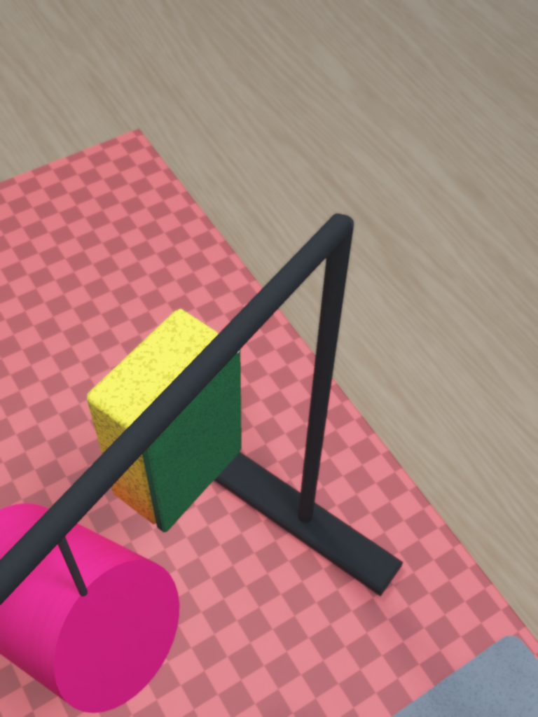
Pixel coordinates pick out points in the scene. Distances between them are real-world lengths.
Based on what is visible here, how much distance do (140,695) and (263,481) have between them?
0.597ft

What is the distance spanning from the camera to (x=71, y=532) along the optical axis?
443 millimetres

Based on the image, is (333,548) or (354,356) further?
(354,356)

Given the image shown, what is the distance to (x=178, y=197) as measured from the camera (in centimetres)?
90.4

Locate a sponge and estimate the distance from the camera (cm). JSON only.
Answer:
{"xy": [186, 437], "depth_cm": 40.5}

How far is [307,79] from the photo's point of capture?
234.8 centimetres

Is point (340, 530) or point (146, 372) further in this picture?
point (340, 530)

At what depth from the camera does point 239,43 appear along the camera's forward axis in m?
2.42

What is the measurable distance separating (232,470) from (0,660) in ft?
0.72

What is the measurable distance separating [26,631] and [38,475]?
332 mm

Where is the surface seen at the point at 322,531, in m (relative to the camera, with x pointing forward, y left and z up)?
(0.694, -0.041, -0.132)

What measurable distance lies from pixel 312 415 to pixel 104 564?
7.65 inches

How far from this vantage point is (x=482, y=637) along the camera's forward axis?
66.3 cm

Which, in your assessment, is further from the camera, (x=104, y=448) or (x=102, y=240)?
(x=102, y=240)

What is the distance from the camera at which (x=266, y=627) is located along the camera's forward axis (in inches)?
26.14

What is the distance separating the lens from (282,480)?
0.72m

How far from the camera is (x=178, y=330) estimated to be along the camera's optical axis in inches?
15.92

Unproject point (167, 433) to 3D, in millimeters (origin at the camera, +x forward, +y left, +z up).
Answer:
(384, 43, -32)
